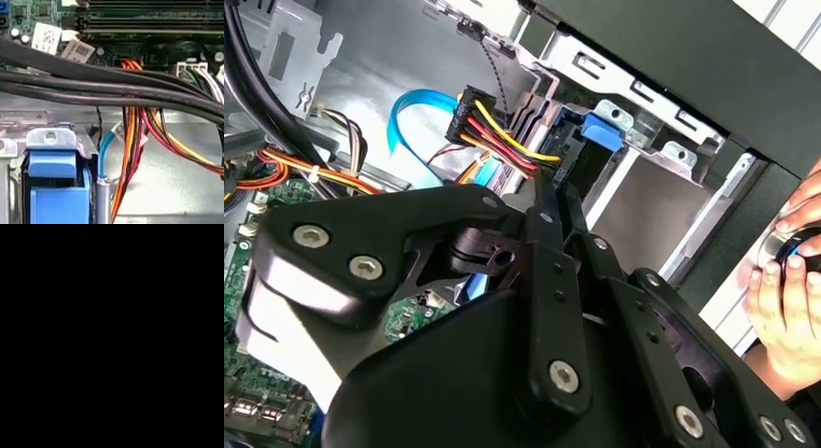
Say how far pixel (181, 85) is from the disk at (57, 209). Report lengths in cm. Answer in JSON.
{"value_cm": 11.5}

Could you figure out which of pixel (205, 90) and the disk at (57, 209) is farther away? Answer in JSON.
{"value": "pixel (205, 90)"}

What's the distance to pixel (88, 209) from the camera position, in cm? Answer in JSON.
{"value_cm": 15.2}

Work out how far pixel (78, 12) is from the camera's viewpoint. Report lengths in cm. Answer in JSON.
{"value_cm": 27.5}

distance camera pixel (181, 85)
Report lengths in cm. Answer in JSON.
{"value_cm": 23.7}

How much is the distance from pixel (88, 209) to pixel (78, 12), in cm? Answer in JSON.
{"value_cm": 15.7}

